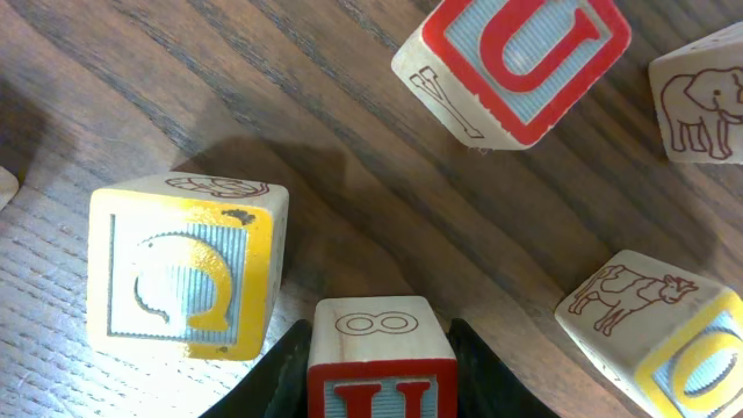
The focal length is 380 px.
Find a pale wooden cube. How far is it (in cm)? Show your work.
Location: (383, 359)
Opposite edges: (309, 357), (454, 357)
Size in the image = 454 - 309 = 145 px
Real size ~ 2.9 cm
Distance = focal length * real size / size in the image = 380 * 2.9 / 145 = 7.6 cm
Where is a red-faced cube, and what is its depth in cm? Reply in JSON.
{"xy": [502, 59], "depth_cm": 6.5}
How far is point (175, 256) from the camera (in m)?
0.07
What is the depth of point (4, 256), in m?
0.09
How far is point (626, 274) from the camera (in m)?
0.10
